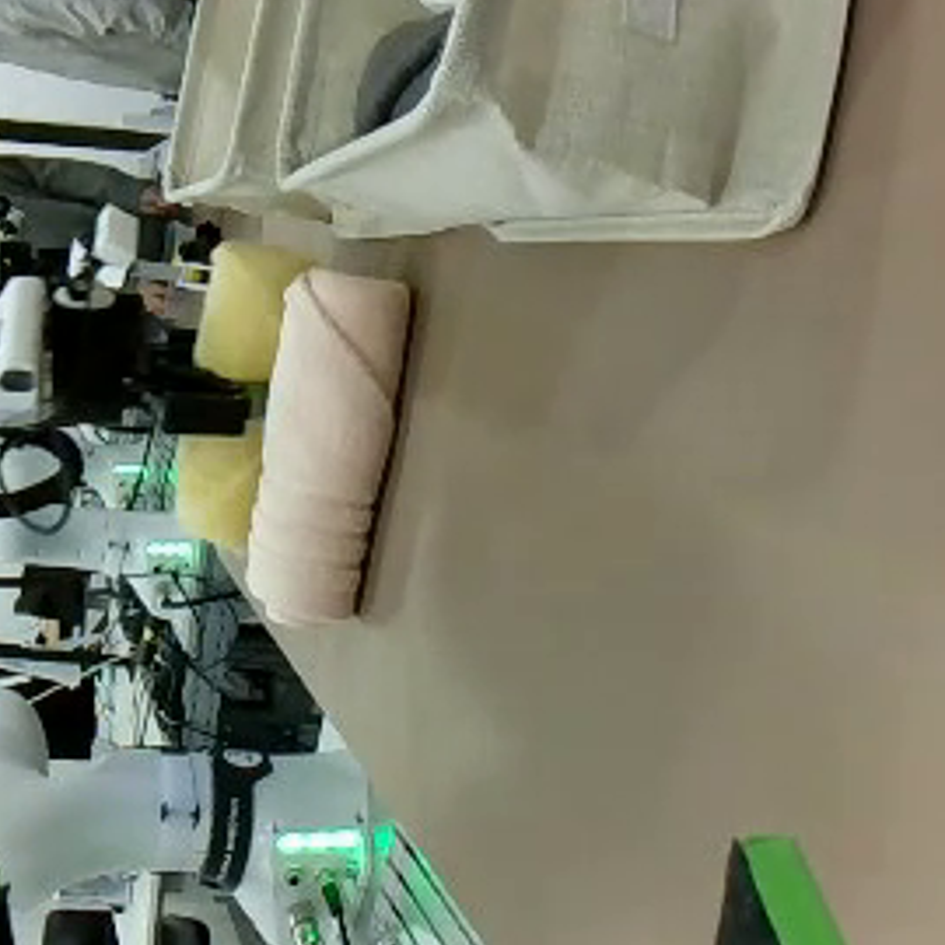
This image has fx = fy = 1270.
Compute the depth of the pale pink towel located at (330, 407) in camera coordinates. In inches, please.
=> 28.8
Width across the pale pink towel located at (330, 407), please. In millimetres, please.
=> 73
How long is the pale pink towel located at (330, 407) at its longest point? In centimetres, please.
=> 20.9
